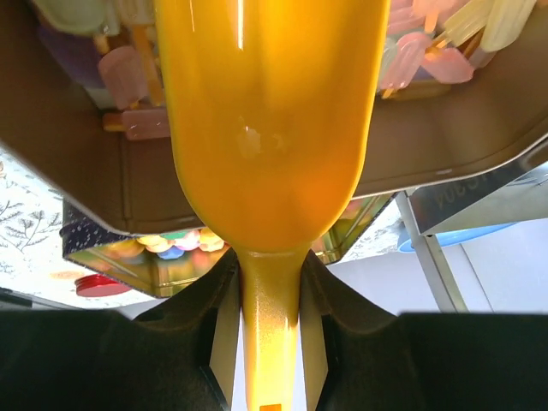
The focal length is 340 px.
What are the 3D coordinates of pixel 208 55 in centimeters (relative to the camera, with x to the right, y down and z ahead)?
(-1.9, -4.4, 9.5)

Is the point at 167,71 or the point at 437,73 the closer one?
the point at 167,71

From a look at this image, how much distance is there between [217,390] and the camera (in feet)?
0.24

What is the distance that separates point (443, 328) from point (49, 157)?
0.12m

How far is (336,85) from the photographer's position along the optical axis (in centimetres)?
10.8

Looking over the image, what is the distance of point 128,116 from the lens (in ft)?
0.46

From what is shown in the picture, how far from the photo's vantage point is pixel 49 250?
0.936 ft

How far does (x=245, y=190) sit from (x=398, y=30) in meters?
0.09

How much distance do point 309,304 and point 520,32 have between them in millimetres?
145

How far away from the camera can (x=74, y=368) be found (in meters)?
0.03

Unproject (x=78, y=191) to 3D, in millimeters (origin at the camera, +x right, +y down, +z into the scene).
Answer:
(-71, -7, 121)

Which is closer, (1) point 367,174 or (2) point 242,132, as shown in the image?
(2) point 242,132

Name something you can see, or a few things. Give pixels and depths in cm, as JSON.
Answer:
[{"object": "orange scoop", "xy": [266, 128], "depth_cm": 11.3}]

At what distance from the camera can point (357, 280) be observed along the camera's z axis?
657mm

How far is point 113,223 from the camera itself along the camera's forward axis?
13.5cm

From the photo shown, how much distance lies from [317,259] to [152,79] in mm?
92

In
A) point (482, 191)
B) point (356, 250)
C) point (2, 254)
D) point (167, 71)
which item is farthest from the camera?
point (356, 250)

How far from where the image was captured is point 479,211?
0.26m
